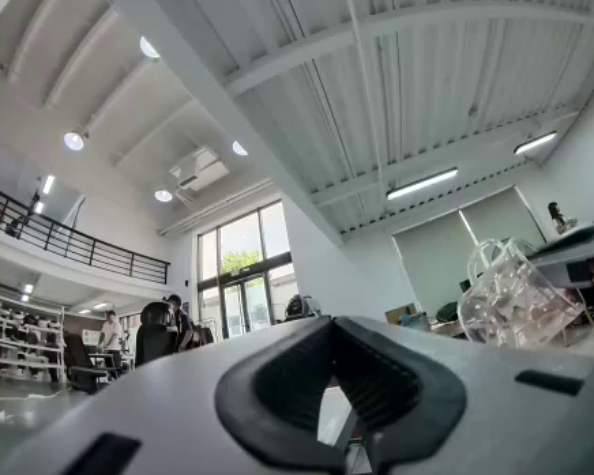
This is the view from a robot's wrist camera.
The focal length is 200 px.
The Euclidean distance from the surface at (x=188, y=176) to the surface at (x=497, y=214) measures 7.6 m.
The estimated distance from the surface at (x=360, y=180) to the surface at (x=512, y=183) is 4.3 m.
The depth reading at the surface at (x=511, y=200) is 3.2 m.
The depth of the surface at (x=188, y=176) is 5.0 m.
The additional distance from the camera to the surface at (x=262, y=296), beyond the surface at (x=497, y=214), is 2.2 m.
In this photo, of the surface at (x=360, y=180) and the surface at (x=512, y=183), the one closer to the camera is the surface at (x=360, y=180).
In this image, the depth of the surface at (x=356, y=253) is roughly 4.5 m.
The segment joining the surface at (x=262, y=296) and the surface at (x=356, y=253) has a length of 2.8 m.
